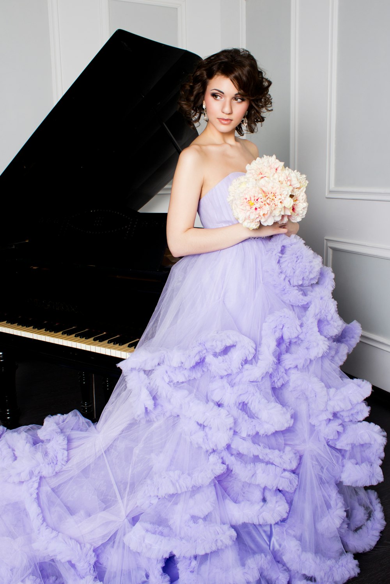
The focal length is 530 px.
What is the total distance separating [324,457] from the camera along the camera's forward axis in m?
1.90

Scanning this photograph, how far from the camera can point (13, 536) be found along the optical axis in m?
1.85

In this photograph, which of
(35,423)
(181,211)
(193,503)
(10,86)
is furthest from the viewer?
(10,86)

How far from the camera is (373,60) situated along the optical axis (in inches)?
133

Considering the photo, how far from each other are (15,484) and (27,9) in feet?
13.6

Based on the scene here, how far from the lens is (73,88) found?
2.39 m

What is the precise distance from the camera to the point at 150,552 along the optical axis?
1.75 m

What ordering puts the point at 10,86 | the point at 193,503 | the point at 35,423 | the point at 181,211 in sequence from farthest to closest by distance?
the point at 10,86 → the point at 35,423 → the point at 181,211 → the point at 193,503

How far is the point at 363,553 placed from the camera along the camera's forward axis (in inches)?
85.0

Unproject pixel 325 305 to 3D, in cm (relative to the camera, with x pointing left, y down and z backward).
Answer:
(-51, 5, -203)

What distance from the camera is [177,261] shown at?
2.99 metres

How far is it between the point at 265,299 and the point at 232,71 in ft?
3.02

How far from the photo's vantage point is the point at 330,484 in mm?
1896

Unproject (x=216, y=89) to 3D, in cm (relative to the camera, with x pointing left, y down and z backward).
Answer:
(-9, -82, -214)

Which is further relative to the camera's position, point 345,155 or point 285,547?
point 345,155

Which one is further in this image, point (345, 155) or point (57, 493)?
point (345, 155)

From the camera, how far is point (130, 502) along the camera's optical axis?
1849mm

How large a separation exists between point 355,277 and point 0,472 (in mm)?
2732

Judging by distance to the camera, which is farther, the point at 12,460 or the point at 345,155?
the point at 345,155

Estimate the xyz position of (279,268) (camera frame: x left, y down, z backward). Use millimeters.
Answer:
(-330, -94, -2055)

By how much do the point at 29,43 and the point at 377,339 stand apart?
379cm

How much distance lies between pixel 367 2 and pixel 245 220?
7.74 feet

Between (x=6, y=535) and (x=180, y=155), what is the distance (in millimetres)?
1558
